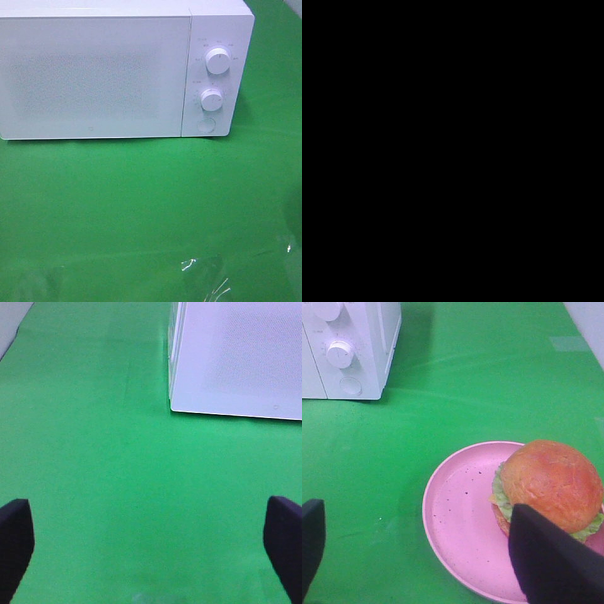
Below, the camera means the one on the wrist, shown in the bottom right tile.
From the viewpoint of this photo, the burger seen at (549, 484) is 12.1 inches away.
Relative to the end effector, the burger seen at (549, 484) falls on the right.
